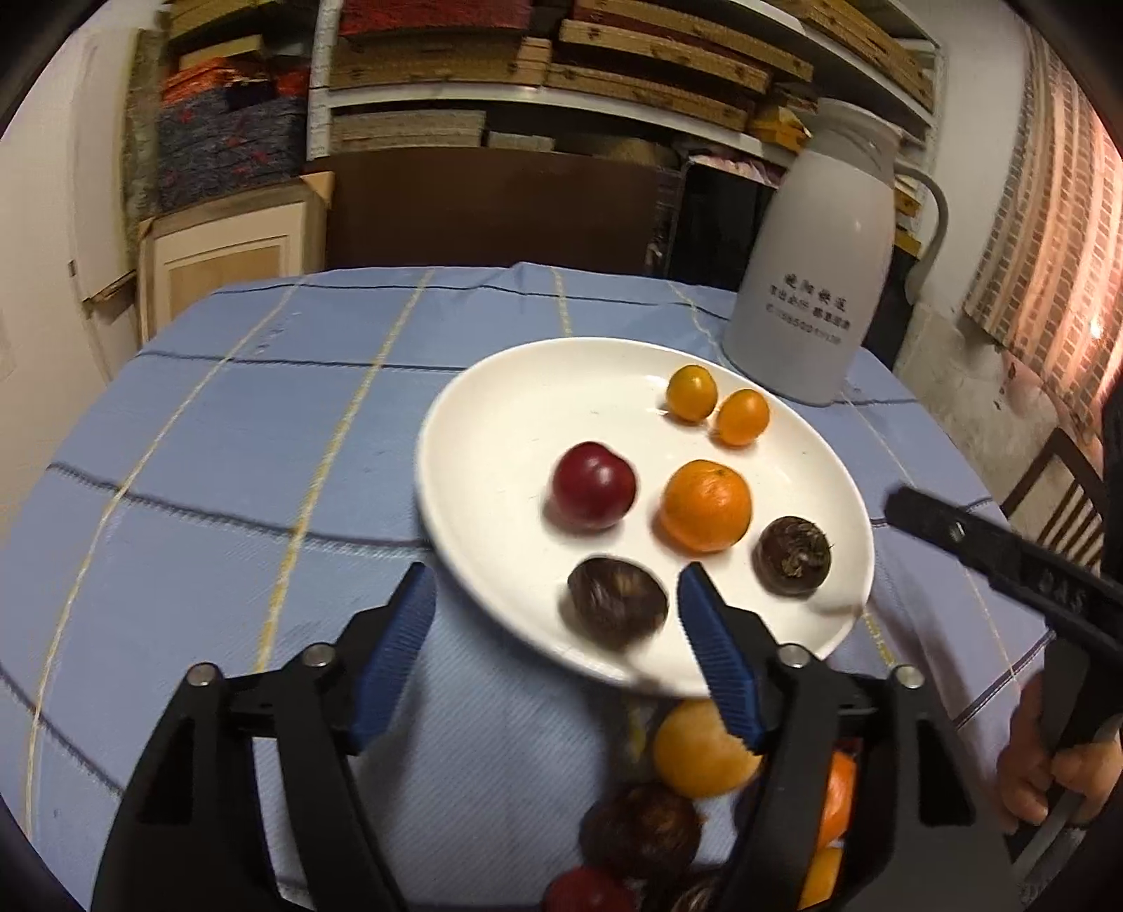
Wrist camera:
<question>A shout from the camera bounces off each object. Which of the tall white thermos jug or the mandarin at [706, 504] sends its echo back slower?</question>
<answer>The tall white thermos jug</answer>
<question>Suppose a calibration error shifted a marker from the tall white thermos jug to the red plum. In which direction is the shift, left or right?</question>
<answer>Left</answer>
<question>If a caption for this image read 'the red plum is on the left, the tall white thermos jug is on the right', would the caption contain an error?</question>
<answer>No</answer>
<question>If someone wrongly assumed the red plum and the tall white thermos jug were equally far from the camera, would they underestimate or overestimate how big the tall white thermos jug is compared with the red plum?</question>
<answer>Underestimate</answer>
